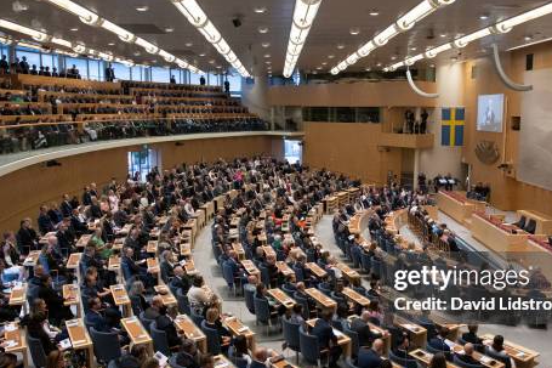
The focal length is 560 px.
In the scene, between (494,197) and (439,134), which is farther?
(439,134)

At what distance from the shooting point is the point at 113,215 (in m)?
17.3

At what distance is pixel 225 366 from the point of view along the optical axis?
771cm

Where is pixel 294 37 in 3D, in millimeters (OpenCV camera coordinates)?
(558, -4386, 17023)

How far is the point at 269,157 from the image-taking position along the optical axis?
38550 millimetres

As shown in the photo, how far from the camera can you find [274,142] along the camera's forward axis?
41.0m

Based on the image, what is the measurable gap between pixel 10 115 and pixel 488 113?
60.9 feet

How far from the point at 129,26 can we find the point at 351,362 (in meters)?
10.9

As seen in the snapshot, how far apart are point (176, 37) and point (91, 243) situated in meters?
7.09

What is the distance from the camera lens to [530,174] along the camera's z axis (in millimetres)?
20233

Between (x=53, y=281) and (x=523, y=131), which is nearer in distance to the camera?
(x=53, y=281)

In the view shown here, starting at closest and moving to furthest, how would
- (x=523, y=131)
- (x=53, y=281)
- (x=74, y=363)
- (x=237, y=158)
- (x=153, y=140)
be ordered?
1. (x=74, y=363)
2. (x=53, y=281)
3. (x=523, y=131)
4. (x=153, y=140)
5. (x=237, y=158)

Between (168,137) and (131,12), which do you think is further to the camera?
(168,137)

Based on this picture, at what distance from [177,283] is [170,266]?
1.28 m

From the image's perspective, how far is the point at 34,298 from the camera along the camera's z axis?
371 inches

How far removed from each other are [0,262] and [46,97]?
45.1 feet

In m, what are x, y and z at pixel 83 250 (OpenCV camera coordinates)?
(-4.72, 1.65, 14.12)

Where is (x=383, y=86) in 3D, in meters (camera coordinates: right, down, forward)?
(6.06, -5.43, 31.43)

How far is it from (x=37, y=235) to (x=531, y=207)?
17201 millimetres

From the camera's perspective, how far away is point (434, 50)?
1946 cm

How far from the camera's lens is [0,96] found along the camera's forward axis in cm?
1941

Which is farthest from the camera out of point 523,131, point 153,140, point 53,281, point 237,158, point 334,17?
point 237,158

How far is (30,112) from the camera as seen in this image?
1981 cm
